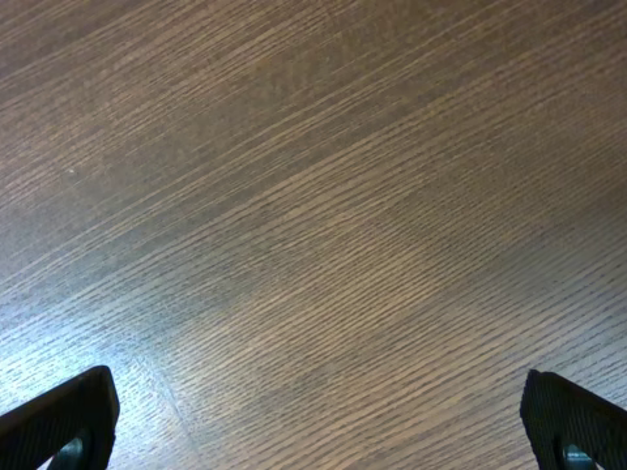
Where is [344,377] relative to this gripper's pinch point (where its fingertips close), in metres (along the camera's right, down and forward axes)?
(0.012, 0.037, 0.116)

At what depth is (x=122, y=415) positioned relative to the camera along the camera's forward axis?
22.2 cm

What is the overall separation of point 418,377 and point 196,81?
190 mm

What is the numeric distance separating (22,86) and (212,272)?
5.82 inches

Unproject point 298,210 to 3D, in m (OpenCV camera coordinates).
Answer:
(-0.007, -0.012, 0.217)

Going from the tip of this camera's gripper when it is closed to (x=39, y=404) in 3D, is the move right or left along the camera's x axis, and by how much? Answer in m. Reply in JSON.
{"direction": "left", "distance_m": 0.050}

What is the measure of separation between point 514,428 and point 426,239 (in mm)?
101

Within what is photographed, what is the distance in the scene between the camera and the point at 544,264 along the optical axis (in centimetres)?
20.2

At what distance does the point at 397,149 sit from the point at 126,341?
171 millimetres

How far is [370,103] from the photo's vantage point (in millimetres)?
215

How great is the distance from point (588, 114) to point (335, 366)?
0.583 ft

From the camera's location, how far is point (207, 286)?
220mm

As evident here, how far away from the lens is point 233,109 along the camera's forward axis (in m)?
0.223

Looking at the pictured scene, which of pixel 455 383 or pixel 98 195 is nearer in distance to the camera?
pixel 455 383

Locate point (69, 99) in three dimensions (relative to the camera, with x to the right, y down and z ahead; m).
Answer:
(-0.132, -0.073, 0.233)

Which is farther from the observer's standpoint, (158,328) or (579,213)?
(158,328)

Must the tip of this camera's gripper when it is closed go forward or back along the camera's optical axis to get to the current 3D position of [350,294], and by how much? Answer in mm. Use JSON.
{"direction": "forward", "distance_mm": 117}

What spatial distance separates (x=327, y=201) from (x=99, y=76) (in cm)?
14.1

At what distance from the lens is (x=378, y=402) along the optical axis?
20.8cm

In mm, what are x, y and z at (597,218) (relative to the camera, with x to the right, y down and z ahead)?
(139, -8, 200)

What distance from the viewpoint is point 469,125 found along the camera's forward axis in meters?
0.209

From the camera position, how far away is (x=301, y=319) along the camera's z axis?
21.4cm

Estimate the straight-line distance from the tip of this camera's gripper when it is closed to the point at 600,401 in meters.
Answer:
0.052

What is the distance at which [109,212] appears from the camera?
0.228 meters
